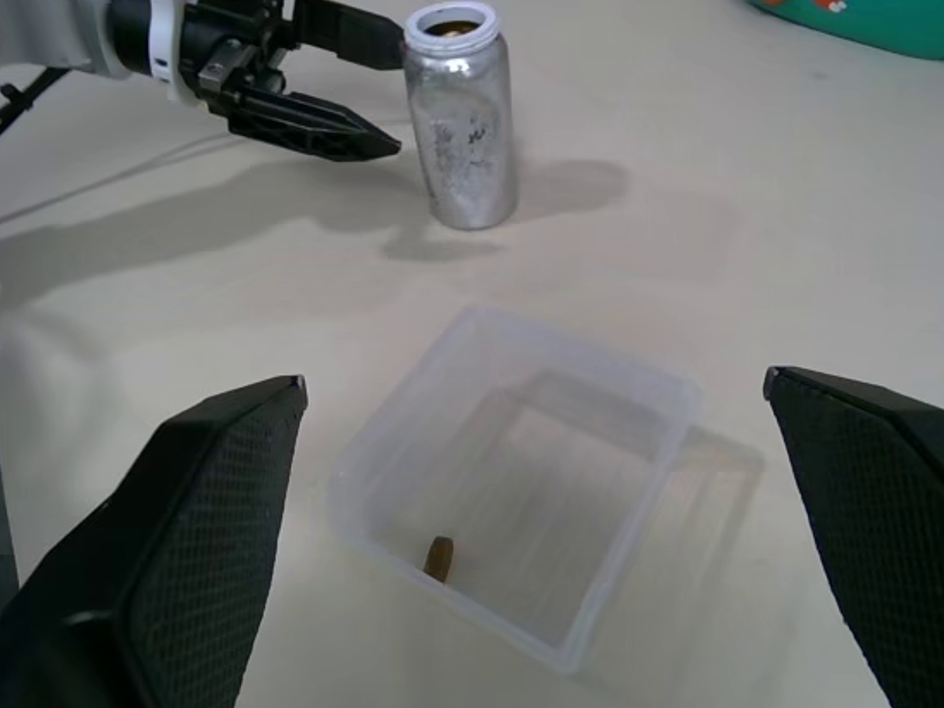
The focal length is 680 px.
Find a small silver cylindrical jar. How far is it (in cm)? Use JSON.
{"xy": [457, 54], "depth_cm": 30.9}
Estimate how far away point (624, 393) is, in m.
0.30
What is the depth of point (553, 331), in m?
0.33
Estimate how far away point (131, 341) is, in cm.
34.5
